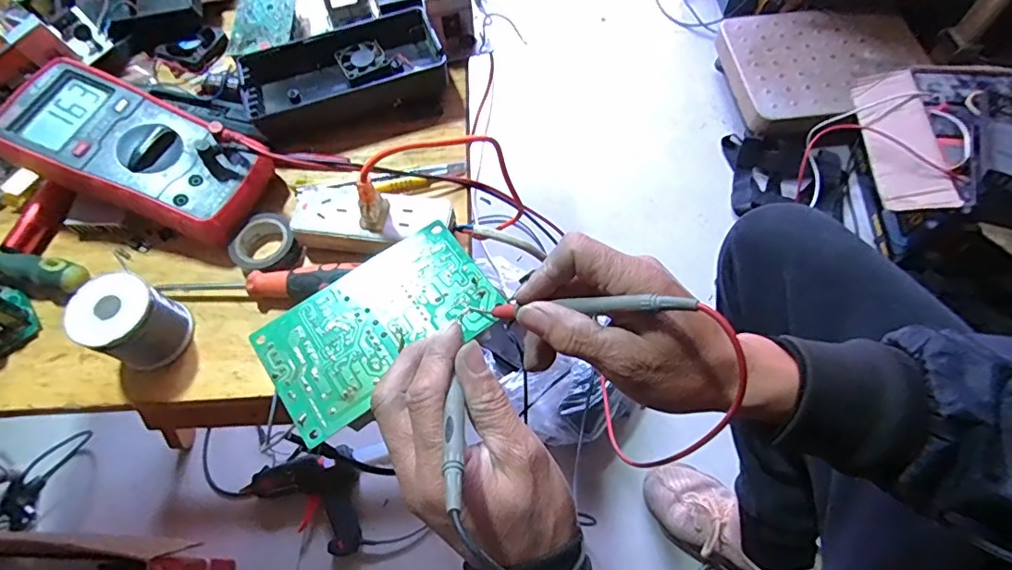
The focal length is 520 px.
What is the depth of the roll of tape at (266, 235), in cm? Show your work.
Edges: (227, 248), (300, 248)
Real span ≈ 5.7 cm
Span in pixels = 300 - 227 = 73 px
Depth = focal length · real span / span in pixels = 520 · 5.7 / 73 = 40.6 cm
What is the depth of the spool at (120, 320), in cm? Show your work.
Edges: (74, 293), (186, 349)
Real span ≈ 8.6 cm
Span in pixels = √((186 - 74)² + (349 - 293)²) = 125 px
Depth = focal length · real span / span in pixels = 520 · 8.6 / 125 = 35.8 cm
